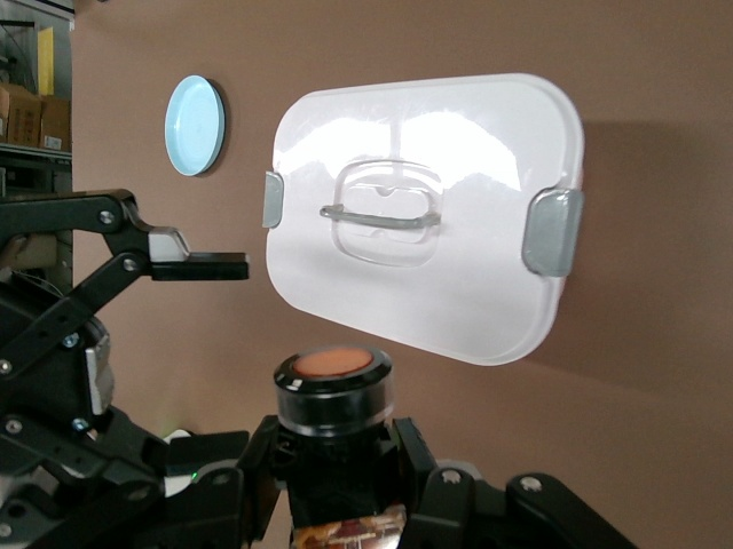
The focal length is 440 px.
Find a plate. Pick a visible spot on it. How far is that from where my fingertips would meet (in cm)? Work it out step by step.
Where the fingertips would meet: pixel (339, 437), depth ≈ 16.4 cm
Plate: pixel (195, 117), depth ≈ 85.0 cm
Ahead = object depth − fingertip depth = 85.0 − 16.4 = 68.6 cm
Right of the fingertips ≈ -32.4 cm
Down from the fingertips ≈ -36.7 cm
Total distance = √(ahead² + right² + down²) = √(68.6² + (-32.4)² + (-36.7)²) = 84.3 cm
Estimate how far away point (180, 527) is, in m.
0.101
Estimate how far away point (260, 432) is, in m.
0.144
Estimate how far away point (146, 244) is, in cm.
24.0
